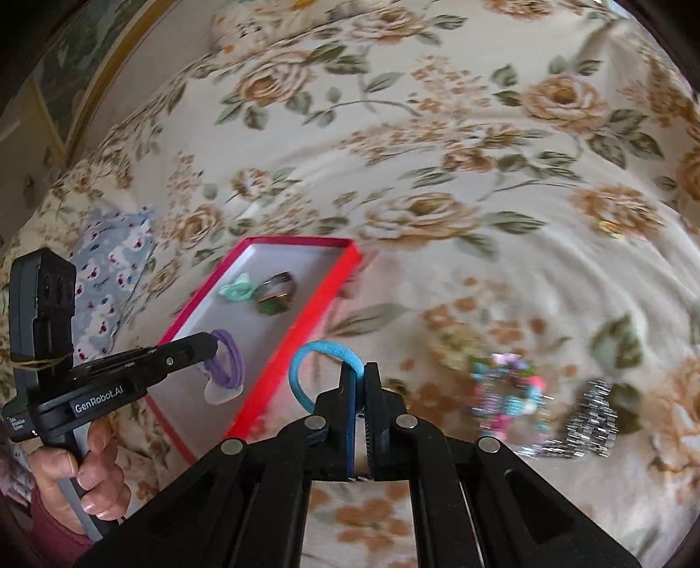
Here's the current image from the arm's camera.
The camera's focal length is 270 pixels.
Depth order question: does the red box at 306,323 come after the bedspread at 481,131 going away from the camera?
No
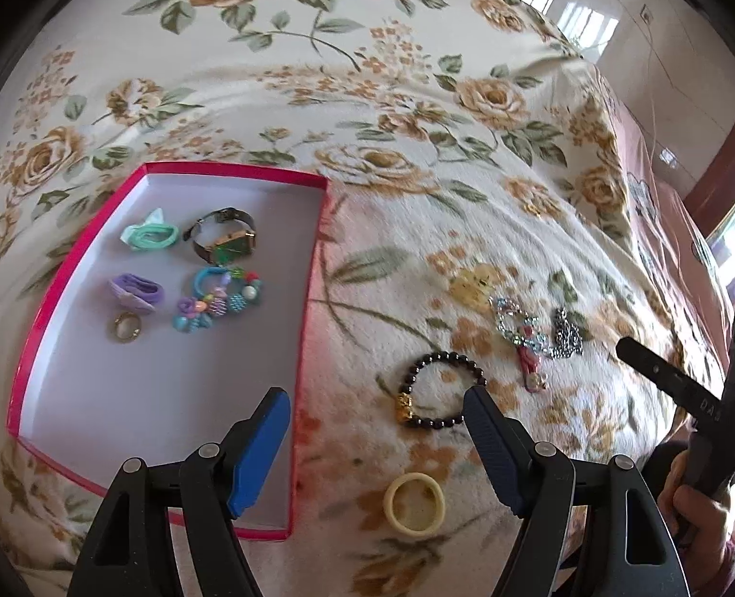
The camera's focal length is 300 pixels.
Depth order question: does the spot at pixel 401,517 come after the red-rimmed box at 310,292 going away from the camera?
No
